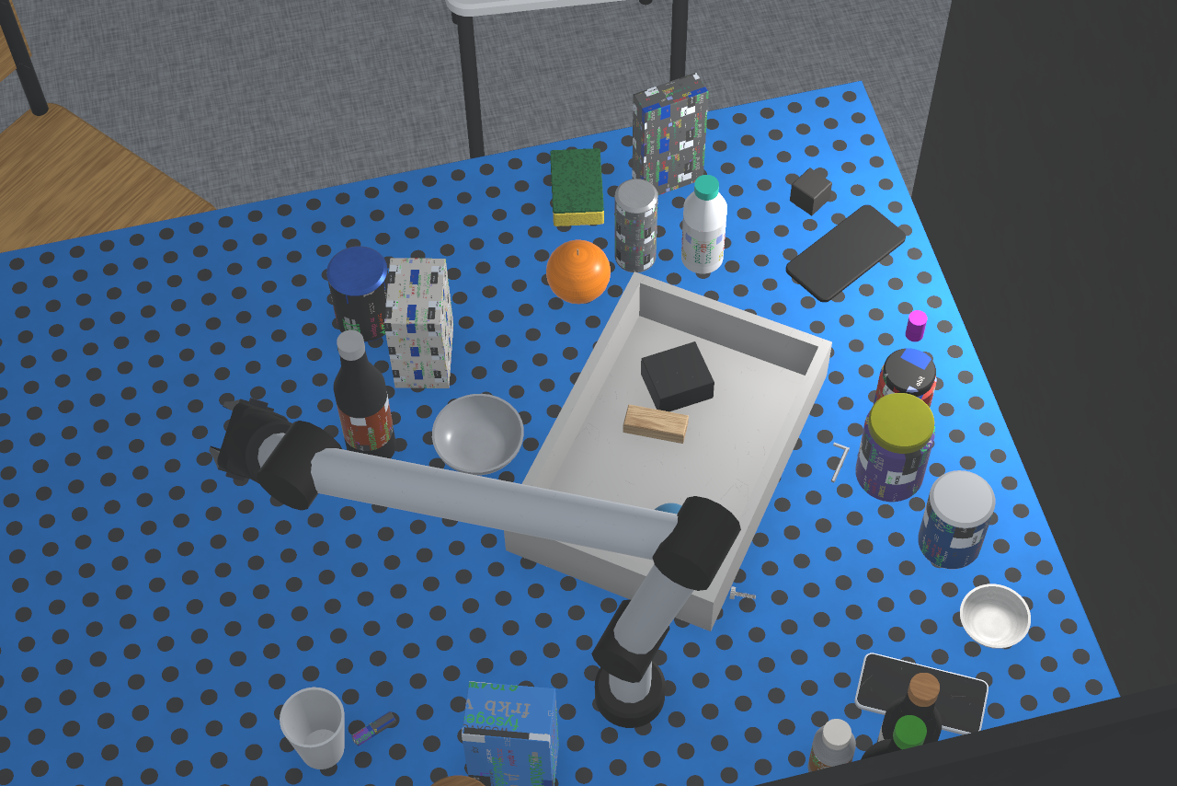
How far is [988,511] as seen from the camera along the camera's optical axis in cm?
224.0

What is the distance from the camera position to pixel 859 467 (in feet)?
7.741

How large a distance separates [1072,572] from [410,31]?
1.934 m

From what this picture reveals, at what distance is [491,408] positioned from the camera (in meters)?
2.426

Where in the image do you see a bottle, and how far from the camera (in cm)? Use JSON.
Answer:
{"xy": [362, 400], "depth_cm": 228.3}

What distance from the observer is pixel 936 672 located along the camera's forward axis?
2.247 meters

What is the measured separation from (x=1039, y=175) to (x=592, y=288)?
0.570 meters

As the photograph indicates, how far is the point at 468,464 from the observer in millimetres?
2402

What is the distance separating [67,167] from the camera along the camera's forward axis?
3.239 metres

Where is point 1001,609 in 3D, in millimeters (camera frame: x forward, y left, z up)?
(2291, -475, -249)

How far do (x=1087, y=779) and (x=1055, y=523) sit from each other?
1.017 meters

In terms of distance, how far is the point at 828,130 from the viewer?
8.775ft

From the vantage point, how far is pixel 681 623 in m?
2.291

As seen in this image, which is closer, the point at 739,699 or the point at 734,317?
the point at 739,699

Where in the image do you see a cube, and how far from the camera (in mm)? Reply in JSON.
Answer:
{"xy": [810, 191], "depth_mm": 2573}

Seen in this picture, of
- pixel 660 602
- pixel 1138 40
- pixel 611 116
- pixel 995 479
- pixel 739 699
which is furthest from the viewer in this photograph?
pixel 611 116

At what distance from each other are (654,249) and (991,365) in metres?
0.572

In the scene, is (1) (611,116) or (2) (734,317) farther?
(1) (611,116)

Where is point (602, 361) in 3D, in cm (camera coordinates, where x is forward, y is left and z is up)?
(241.4, -1.7, 3.8)
